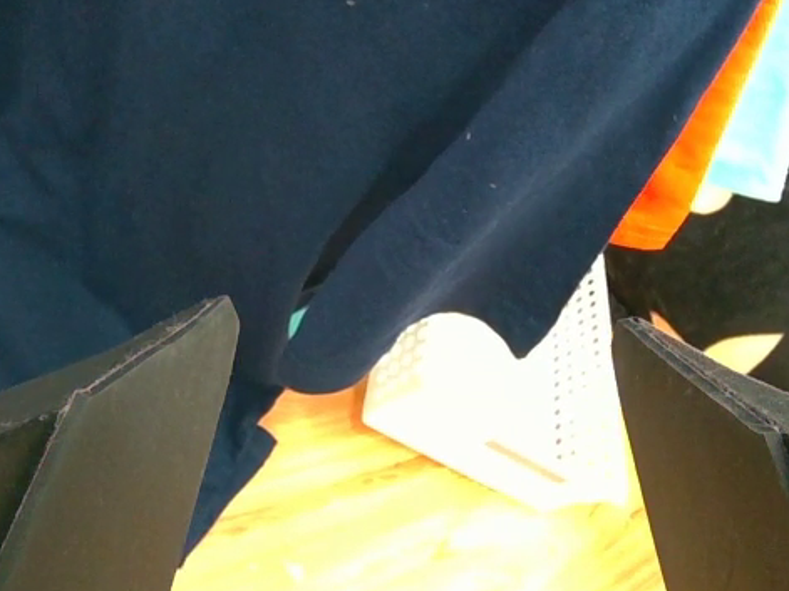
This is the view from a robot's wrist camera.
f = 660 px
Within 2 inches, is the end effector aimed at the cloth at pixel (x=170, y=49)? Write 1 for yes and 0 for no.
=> 0
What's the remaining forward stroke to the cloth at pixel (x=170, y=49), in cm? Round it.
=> It's 16 centimeters.
